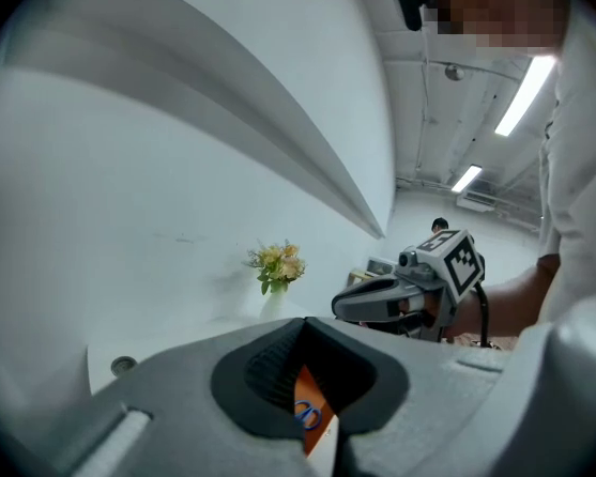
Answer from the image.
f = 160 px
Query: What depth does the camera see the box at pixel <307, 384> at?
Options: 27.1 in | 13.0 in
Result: 13.0 in
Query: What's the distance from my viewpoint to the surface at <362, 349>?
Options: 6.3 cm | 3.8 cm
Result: 6.3 cm
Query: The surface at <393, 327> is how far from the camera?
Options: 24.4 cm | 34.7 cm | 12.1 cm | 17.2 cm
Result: 17.2 cm
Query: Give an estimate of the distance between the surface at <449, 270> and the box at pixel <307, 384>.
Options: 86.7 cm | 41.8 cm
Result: 41.8 cm
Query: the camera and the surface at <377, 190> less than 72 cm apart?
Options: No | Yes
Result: No
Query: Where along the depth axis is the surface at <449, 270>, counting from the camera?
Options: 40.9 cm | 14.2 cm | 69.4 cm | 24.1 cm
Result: 14.2 cm
